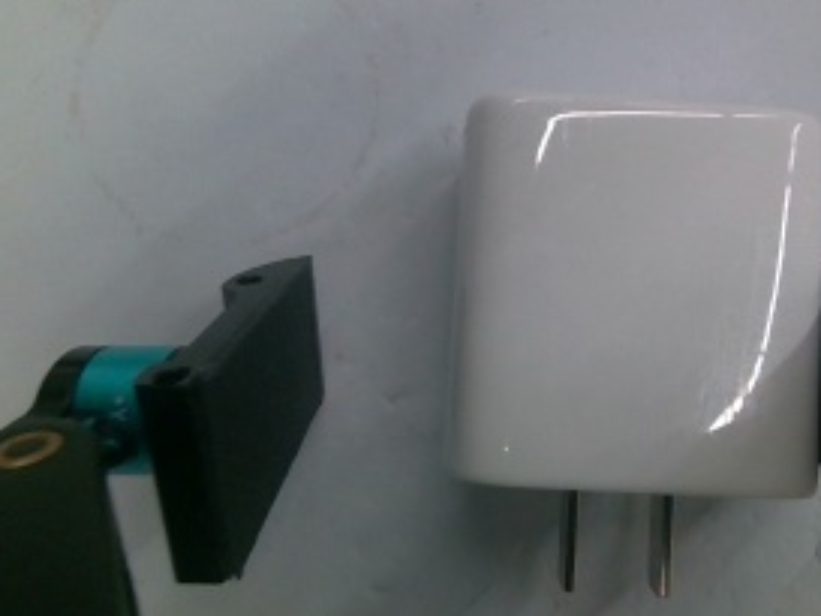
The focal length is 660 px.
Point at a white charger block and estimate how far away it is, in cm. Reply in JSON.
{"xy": [636, 383], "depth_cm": 8.2}
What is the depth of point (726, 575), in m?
0.10
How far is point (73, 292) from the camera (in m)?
0.10
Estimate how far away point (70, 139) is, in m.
0.10
